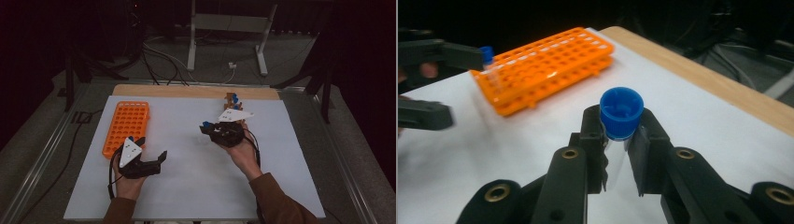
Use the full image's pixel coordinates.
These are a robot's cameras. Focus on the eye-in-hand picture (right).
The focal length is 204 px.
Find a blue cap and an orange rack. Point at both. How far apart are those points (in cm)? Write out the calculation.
Blue cap: pixel (621, 112), depth ≈ 8.4 cm
Orange rack: pixel (547, 65), depth ≈ 34.9 cm
Gap in the image plane ≈ 12.2 cm
Depth gap = 34.9 − 8.4 = 26.5 cm
Total distance = √(gap in the image plane² + depth gap²) = √(12.2² + 26.5²) = 29.2 cm
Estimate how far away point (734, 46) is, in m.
1.649
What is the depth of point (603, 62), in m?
0.400
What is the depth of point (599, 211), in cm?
22.6
